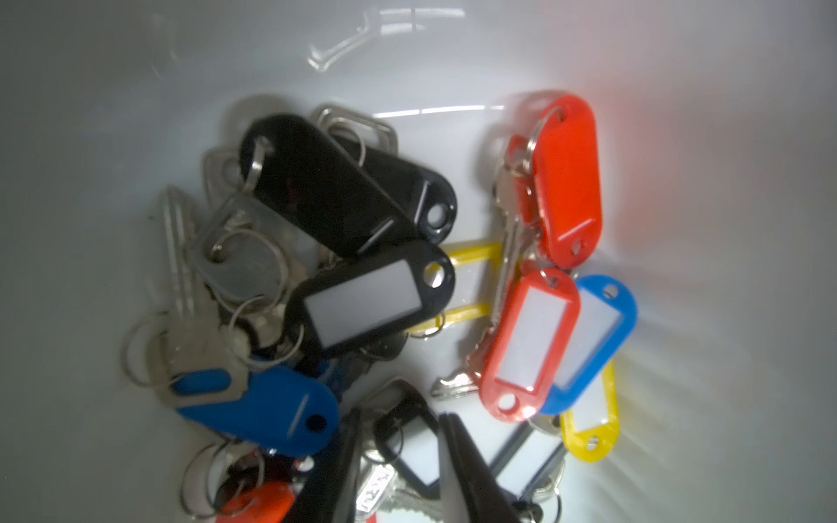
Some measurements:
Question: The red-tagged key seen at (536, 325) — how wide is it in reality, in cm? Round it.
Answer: 2

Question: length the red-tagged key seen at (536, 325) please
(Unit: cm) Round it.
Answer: 5

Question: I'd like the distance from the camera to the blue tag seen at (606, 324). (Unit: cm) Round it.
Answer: 9

